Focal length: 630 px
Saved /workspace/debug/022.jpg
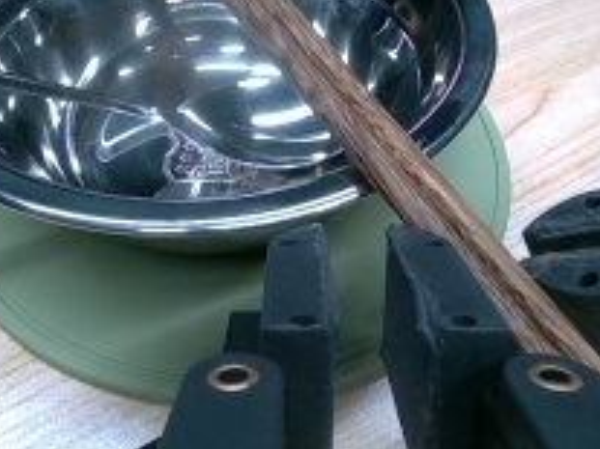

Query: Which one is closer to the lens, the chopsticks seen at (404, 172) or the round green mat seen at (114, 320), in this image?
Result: The chopsticks
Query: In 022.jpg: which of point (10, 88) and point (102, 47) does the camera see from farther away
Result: Point (102, 47)
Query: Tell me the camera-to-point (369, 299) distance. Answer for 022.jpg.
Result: 6.1in
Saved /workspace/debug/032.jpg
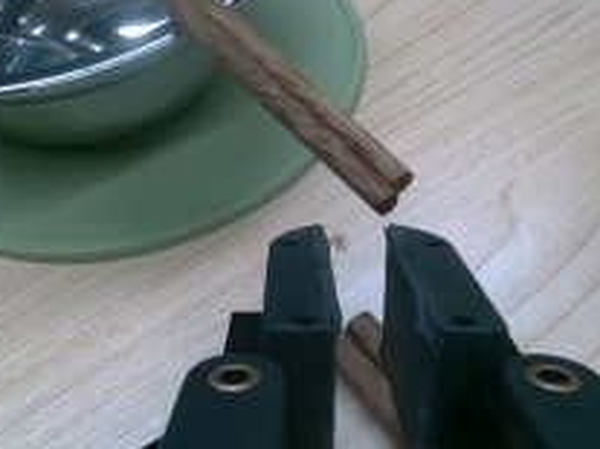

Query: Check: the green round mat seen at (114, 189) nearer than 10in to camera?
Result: Yep
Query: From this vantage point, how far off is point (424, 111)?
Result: 7.6in
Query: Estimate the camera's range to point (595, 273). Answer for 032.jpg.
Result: 6.1in
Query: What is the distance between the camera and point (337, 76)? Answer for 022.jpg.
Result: 4.5in
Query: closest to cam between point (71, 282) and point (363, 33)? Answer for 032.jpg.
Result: Point (71, 282)
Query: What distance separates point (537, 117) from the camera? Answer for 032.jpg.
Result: 7.4in
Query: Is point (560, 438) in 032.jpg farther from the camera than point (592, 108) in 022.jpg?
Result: Nope
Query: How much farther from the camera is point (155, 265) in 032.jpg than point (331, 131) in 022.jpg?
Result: 2.2in
